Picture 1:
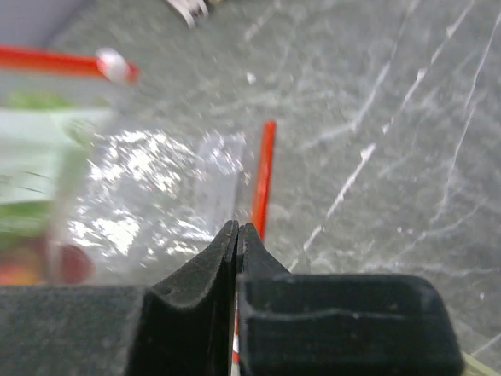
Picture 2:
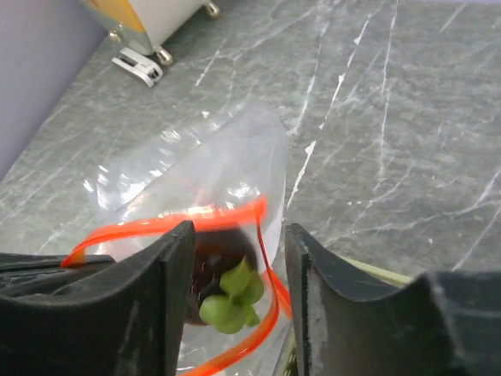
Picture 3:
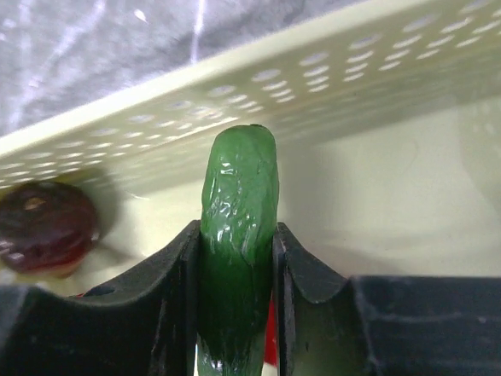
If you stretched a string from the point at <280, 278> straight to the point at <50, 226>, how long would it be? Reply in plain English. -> Somewhere around 11.8 cm.
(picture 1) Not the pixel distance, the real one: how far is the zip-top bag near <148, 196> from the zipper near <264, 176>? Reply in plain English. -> Roughly 14.3 cm.
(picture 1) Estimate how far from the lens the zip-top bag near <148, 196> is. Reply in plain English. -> 41.1 cm or so.
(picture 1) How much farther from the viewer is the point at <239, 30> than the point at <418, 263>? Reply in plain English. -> Around 13.6 cm deeper.
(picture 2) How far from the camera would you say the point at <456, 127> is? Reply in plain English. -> 39.6 cm.
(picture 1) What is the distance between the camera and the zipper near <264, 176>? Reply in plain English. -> Its depth is about 39.0 cm.
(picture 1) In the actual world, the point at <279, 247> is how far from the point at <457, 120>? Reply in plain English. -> roughly 24.4 cm
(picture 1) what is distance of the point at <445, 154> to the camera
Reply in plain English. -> Close to 36.0 cm.
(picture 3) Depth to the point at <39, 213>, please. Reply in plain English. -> The camera is 16.1 cm from the point at <39, 213>.
